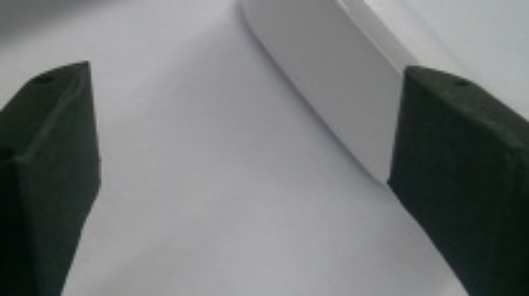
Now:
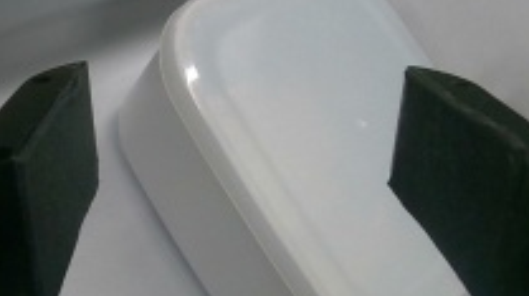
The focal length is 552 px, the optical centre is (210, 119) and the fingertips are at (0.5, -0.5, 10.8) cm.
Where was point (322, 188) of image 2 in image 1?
[447, 9]
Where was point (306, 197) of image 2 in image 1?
[431, 16]
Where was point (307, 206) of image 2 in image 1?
[433, 23]
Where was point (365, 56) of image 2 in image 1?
out of view
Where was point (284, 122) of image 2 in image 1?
out of view
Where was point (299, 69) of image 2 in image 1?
out of view
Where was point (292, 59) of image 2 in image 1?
out of view
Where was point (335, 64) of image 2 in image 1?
out of view
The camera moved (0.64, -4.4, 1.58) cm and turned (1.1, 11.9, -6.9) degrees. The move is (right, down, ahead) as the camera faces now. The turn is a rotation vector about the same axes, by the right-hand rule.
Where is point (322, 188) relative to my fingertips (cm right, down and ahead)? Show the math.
In image 1: (447, 9)
Lens distortion: small
Corrected for the turn = (447, 9) rotated by (-1.1, -11.9, 6.9) degrees = (330, 47)
Disparity in y = 47 − 188 = -141 px
Pixels from centre = 47 − 119 = -72 px
Depth = (focal length × move down − pixels from centre × move ahead) / disparity = (552 × (-4.4) − (-72) × 1.58) / (-141) = (-2428.8 − (-113.76)) / (-141) = -2315.04 / (-141) = 16.4 cm
Right of the camera = (x − centre x) × depth / focal length = (322 − 210) × 16.4 / 552 = 3.3 cm
Down from the camera = (y − centre y) × depth / focal length = (188 − 119) × 16.4 / 552 = 2.0 cm
Offset = (right, down, depth) − fingertips = (3.3, 2.0, 16.4) − (0.5, -0.5, 10.8) = (2.8, 2.5, 5.6) cm
Between the fingers? no
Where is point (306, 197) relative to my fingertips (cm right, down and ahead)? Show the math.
In image 1: (431, 16)
Lens distortion: small
Corrected for the turn = (431, 16) rotated by (-1.1, -11.9, 6.9) degrees = (316, 52)
Disparity in y = 52 − 197 = -145 px
Pixels from centre = 52 − 119 = -67 px
Depth = (focal length × move down − pixels from centre × move ahead) / disparity = (552 × (-4.4) − (-67) × 1.58) / (-145) = (-2428.8 − (-105.86)) / (-145) = -2322.94 / (-145) = 16.0 cm
Right of the camera = (x − centre x) × depth / focal length = (306 − 210) × 16.0 / 552 = 2.8 cm
Down from the camera = (y − centre y) × depth / focal length = (197 − 119) × 16.0 / 552 = 2.3 cm
Offset = (right, down, depth) − fingertips = (2.8, 2.3, 16.0) − (0.5, -0.5, 10.8) = (2.3, 2.8, 5.2) cm
Between the fingers? no
